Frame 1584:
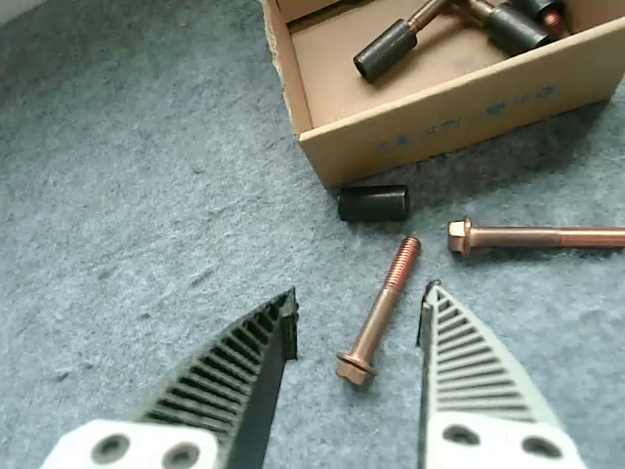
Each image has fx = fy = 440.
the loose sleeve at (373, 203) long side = 1.4 in
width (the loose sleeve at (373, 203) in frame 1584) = 0.7 in
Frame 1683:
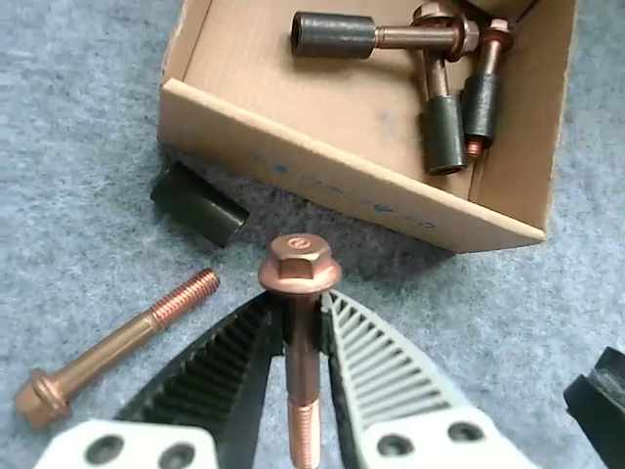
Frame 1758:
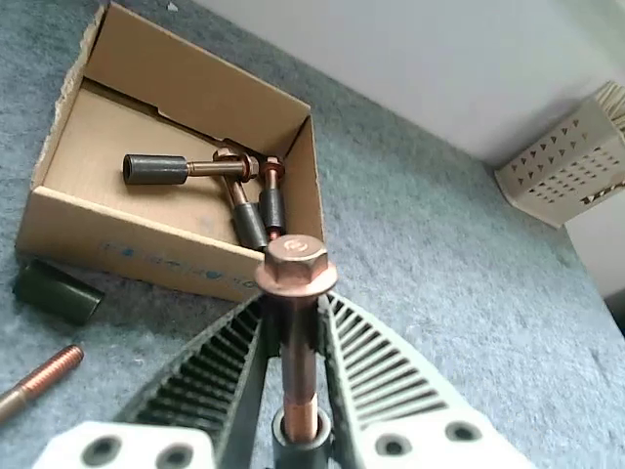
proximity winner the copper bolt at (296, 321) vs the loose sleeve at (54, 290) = the copper bolt
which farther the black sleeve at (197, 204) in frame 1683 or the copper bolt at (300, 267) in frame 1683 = the black sleeve
